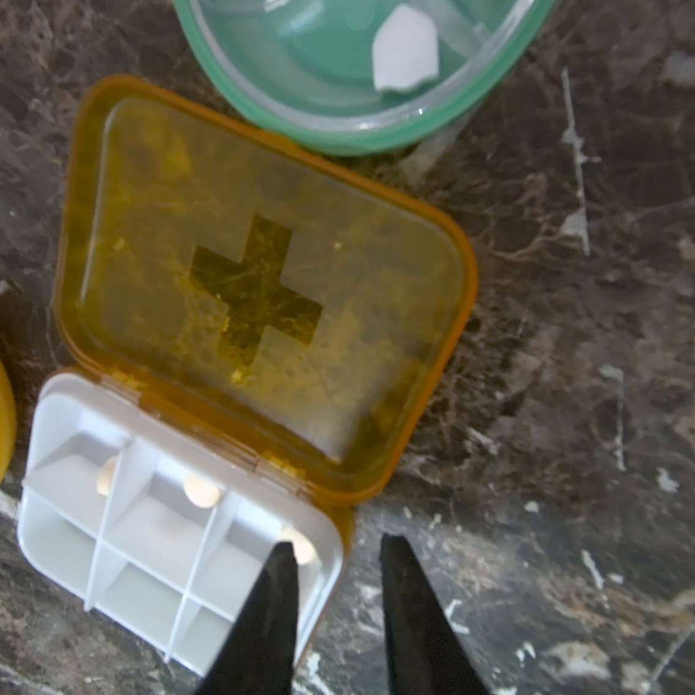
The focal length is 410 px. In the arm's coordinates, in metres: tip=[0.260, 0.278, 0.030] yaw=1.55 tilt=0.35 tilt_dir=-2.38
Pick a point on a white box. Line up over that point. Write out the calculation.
White box: pixel (162, 534)
Going straight down, the gripper lands at: (352, 530)
Error right in the picture ~ -0.055 m
Error up in the picture ~ -0.009 m
Picture right, in the arm's axes = (cos(yaw), sin(yaw)) = (cos(1.55), sin(1.55)) = (0.021, 1.000)
Picture up, in the arm's axes = (-sin(yaw), cos(yaw)) = (-1.000, 0.021)
Move = error right * picture right + error up * picture up = -0.055 * (0.021, 1.000) + (-0.009) * (-1.000, 0.021) = (0.008, -0.055) m
Target = tip + move = (0.260, 0.278) + (0.008, -0.055) = (0.268, 0.223) m
Length of the move = sqrt(0.008**2 + (-0.055)**2) = 0.056 m
Lined up already (within 0.02 m)? 0.056 >= 0.02, so no
